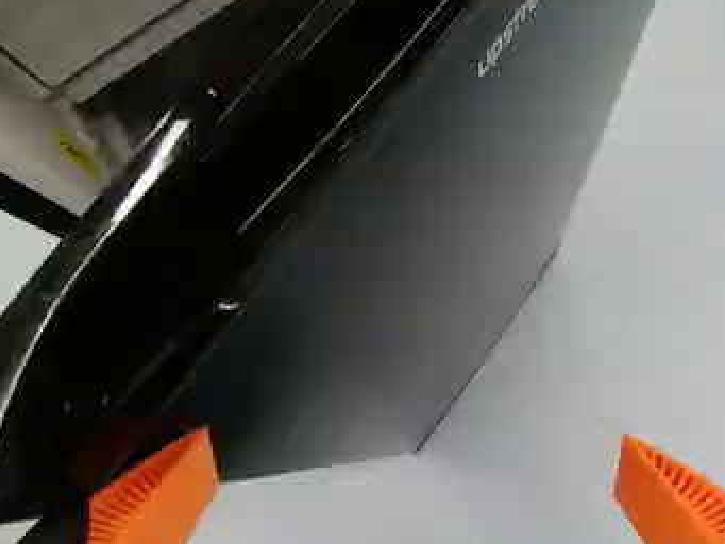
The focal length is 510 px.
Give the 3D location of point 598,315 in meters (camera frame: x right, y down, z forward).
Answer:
(0.421, 0.077, 0.863)

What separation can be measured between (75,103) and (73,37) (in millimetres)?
50

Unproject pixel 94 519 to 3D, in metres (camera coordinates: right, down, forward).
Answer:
(-0.068, 0.064, 0.132)

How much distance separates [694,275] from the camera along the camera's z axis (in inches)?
33.36

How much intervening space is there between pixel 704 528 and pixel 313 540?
2.791 ft

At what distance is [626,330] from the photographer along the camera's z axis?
0.843 m

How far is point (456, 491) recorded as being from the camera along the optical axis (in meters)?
0.817

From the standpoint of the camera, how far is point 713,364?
2.593ft

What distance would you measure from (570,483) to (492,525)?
0.150 m

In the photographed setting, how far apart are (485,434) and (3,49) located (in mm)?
774

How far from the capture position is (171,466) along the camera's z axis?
15.5 cm

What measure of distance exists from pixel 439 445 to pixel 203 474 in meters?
0.750

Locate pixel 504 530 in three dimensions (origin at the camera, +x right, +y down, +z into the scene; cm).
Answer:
(23.5, 42.7, 77.8)

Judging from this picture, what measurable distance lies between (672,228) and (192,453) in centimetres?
95.9

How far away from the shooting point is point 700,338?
809 millimetres

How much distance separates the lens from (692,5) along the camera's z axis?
102.3 centimetres

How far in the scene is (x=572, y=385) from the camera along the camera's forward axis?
2.733 feet

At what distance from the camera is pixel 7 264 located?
1.192 metres
